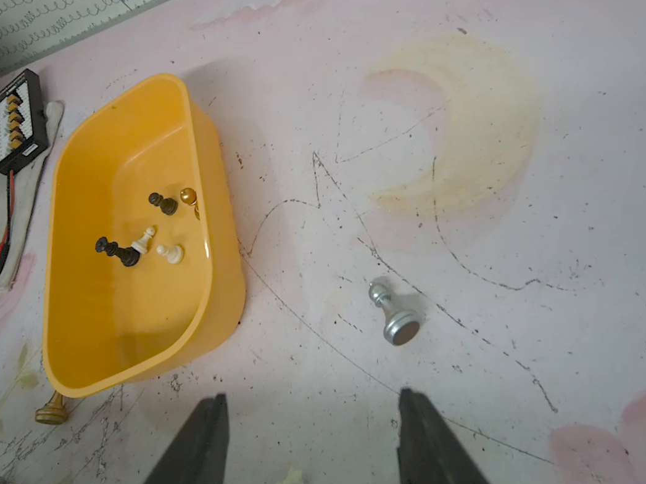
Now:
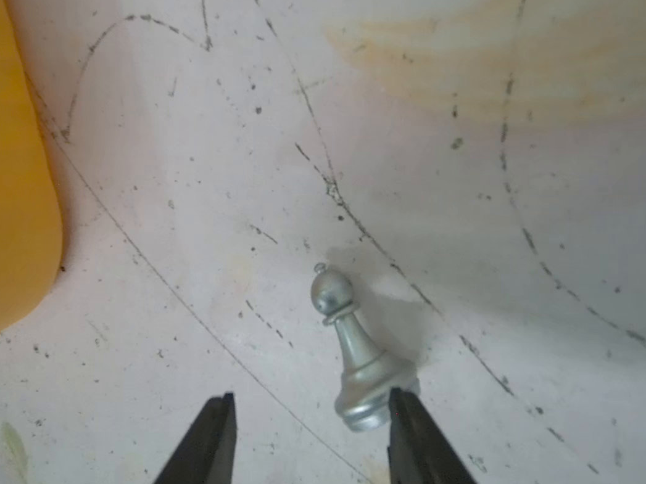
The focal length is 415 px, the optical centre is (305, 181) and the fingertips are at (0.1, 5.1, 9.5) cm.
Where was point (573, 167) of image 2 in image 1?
[462, 225]
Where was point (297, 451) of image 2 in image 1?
[368, 394]
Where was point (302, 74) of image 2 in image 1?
[358, 211]
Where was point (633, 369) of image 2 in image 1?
[506, 300]
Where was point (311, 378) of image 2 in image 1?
[372, 347]
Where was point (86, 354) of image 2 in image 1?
[247, 372]
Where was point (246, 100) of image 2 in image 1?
[335, 224]
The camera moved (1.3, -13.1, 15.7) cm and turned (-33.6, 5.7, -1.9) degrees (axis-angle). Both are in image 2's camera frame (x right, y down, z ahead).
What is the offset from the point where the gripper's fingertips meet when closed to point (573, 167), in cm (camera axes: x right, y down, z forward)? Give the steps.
In image 1: (462, 225)
Lens distortion: small
With the camera's turn undone = (462, 225) rotated by (33.6, -5.7, 1.9) degrees = (433, -27)
Disparity in y = -27 - 167 = -194 px
Pixels from centre = -27 - 181 = -208 px
Depth = (focal length * move down - pixels from centre * move ahead) / disparity = (415 * (-13.1) - (-208) * 15.7) / (-194) = (-5436.5 - (-3265.6)) / (-194) = -2170.9 / (-194) = 11.2 cm
Right of the camera = (x - centre x) * depth / focal length = (573 - 305) * 11.2 / 415 = 7.2 cm
Down from the camera = (y - centre y) * depth / focal length = (167 - 181) * 11.2 / 415 = -0.4 cm
From the fingertips = (right, down, depth) - fingertips = (7.2, -0.4, 11.2) - (0.1, 5.1, 9.5) = (7.1, -5.5, 1.7) cm
Between the fingers? no
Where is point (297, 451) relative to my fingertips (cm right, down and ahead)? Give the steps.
In image 1: (368, 394)
Lens distortion: small
With the camera's turn undone = (368, 394) rotated by (33.6, -5.7, 1.9) degrees = (318, 135)
Disparity in y = 135 - 451 = -316 px
Pixels from centre = 135 - 181 = -46 px
Depth = (focal length * move down - pixels from centre * move ahead) / disparity = (415 * (-13.1) - (-46) * 15.7) / (-316) = (-5436.5 - (-722.2)) / (-316) = -4714.3 / (-316) = 14.9 cm
Right of the camera ~ -0.3 cm
Down from the camera ~ 9.1 cm
From the fingertips = (right, down, depth) - fingertips = (-0.3, 9.1, 14.9) - (0.1, 5.1, 9.5) = (-0.4, 4.0, 5.4) cm
Between the fingers? no
